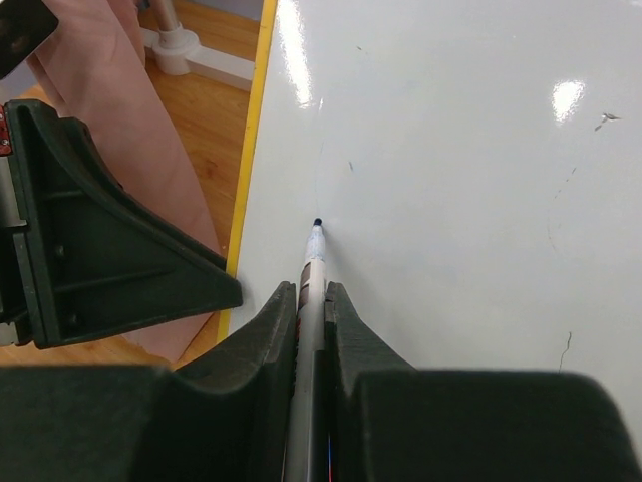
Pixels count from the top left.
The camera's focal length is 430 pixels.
The estimated depth of pixel <550, 292> from the camera is 16.2 cm.
Measured point to point, pixel <151, 151> and pixel <180, 60> are 29.8 cm apart.
Comparing how far pixel <180, 60> and pixel <221, 171> are from the camera, the farther is pixel <180, 60>.
From the lens, pixel <107, 269> is about 19.1 cm away.
The difference in camera distance, pixel <151, 151> minus pixel <62, 337>, is 8.7 cm.
The picture puts pixel <130, 232> at a depth of 19.3 cm.
